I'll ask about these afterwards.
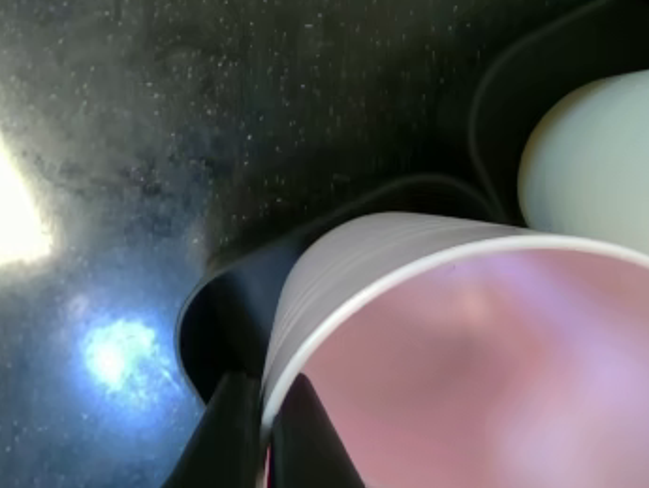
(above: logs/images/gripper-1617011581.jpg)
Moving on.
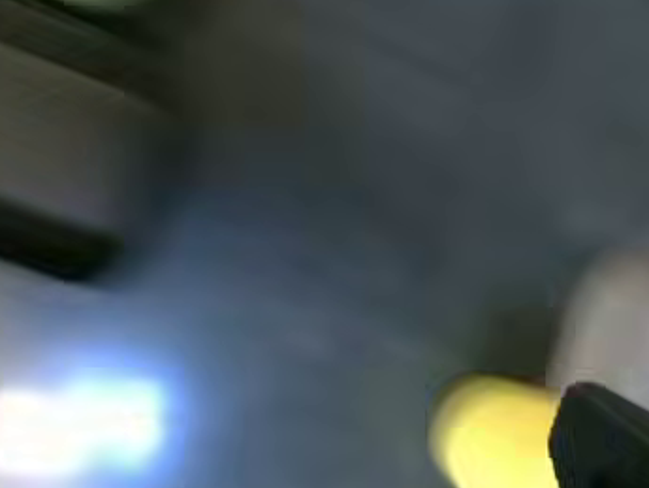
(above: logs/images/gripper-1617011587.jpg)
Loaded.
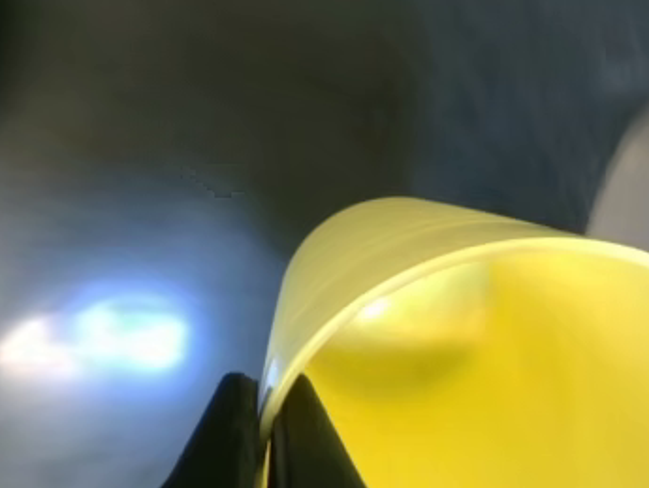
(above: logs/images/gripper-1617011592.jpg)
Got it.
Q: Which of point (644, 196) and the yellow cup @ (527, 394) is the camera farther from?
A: point (644, 196)
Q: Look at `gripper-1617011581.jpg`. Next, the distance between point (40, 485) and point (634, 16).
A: roughly 24.7 cm
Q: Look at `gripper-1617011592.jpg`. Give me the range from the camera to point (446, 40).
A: roughly 23.2 cm
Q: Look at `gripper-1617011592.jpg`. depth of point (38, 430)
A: roughly 20.4 cm
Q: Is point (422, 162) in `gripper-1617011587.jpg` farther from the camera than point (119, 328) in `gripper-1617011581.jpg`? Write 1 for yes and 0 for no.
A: 1
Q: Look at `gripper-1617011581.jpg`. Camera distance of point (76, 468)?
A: roughly 20.2 cm
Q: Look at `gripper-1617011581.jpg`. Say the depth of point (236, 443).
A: roughly 7.7 cm
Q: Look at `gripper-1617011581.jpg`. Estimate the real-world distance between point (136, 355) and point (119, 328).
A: roughly 1.1 cm
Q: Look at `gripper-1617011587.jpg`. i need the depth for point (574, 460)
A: roughly 9.9 cm
